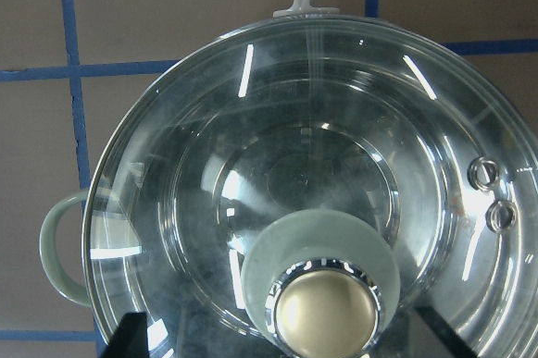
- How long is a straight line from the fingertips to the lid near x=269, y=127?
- approx. 0.139 m
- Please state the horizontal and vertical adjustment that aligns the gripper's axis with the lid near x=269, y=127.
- 0.004 m right, then 0.069 m up
